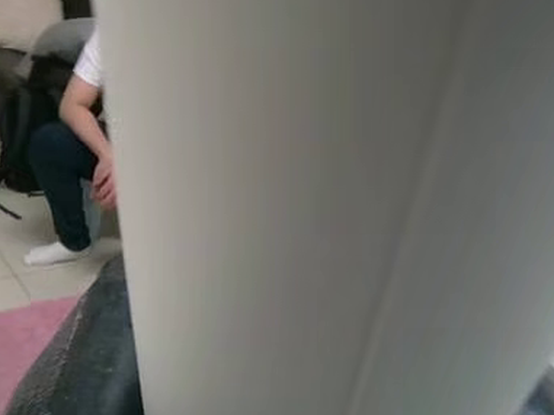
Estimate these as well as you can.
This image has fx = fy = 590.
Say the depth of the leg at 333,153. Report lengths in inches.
1.8 inches

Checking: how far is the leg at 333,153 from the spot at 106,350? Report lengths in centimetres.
3.4 centimetres

